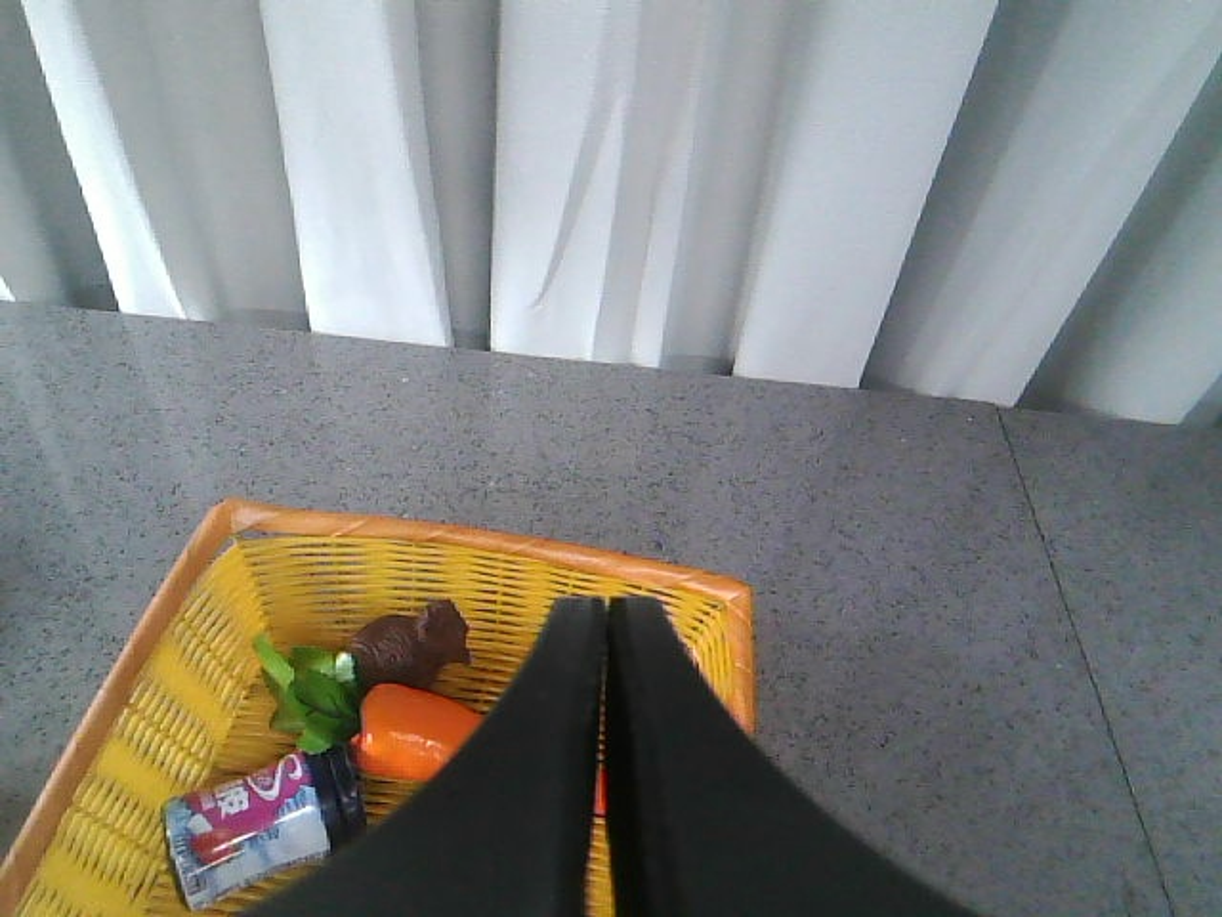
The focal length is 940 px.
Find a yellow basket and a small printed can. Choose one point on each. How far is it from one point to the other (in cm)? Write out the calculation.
Yellow basket: at (176, 721), depth ≈ 44.1 cm
Small printed can: at (235, 831), depth ≈ 40.1 cm
Offset across the image ≈ 5.5 cm
Depth offset = 44.1 - 40.1 = 4.0 cm
Total distance = √(offset across the image² + depth offset²) = √(5.5² + 4.0²) = 6.8 cm
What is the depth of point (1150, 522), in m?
0.65
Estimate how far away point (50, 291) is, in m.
0.70
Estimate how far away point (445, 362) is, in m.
0.68
